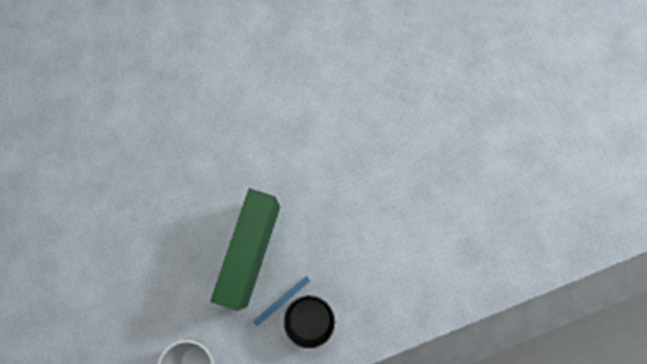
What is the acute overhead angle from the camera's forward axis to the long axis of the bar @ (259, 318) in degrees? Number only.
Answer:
46
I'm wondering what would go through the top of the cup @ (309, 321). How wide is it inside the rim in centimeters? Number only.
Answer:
8.2
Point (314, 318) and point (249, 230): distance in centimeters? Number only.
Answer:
22.3
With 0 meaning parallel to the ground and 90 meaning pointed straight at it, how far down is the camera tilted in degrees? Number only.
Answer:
81
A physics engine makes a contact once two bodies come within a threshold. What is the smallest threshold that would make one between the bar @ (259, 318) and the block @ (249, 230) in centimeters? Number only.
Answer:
2.5
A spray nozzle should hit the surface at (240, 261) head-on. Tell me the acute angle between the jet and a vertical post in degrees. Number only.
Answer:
1
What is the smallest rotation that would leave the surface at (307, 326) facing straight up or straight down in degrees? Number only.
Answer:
1
